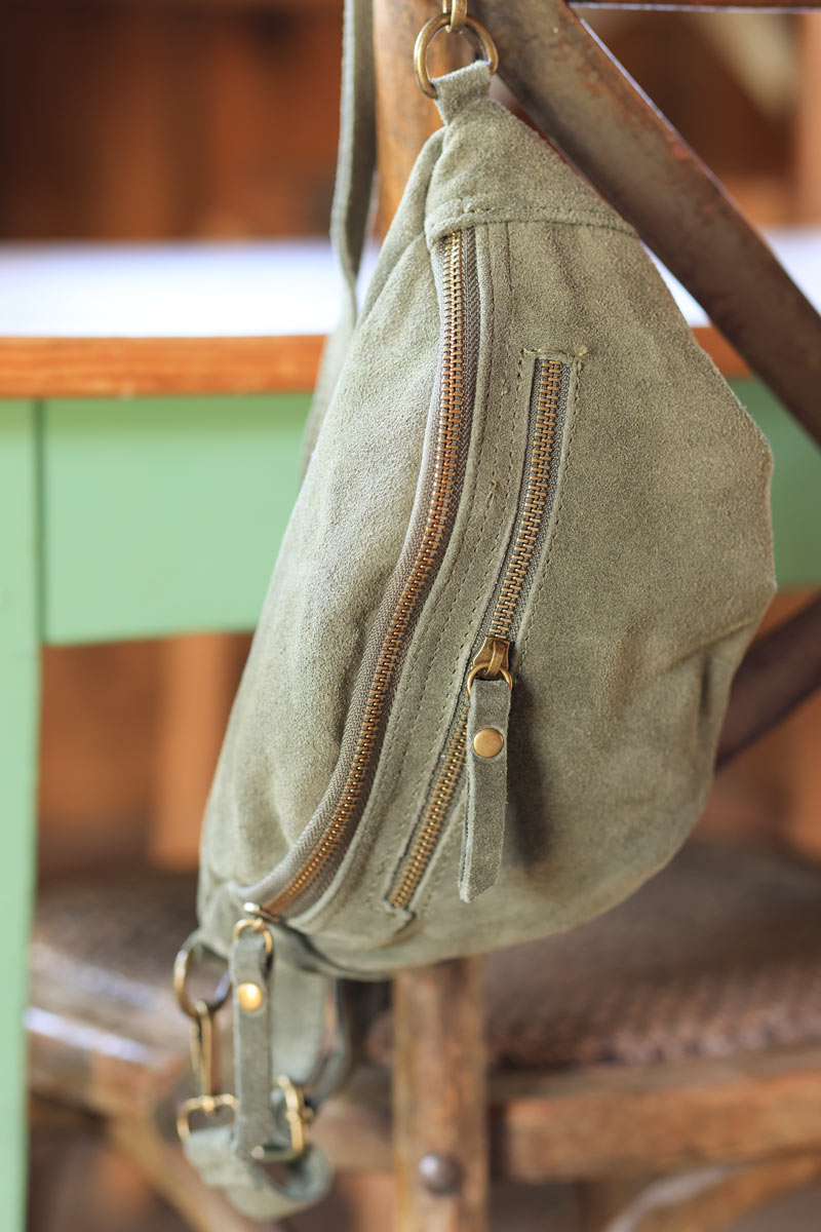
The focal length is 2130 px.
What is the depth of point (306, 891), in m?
0.72
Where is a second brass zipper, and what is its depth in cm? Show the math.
Location: (494, 626)
Edge pixels: (405, 907), (568, 368)
Apparent size = √((568 - 405)² + (907 - 368)²) = 563 px
Actual size ≈ 17.9 cm
Depth = focal length × actual size / apparent size = 2130 × 17.9 / 563 = 67.7 cm
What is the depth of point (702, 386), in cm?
69.0
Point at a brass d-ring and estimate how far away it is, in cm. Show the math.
Location: (431, 36)
Edge pixels: (414, 62), (487, 30)
Apparent size = √((487 - 414)² + (62 - 30)²) = 80 px
Actual size ≈ 2.6 cm
Depth = focal length × actual size / apparent size = 2130 × 2.6 / 80 = 69.2 cm
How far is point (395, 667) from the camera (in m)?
0.68
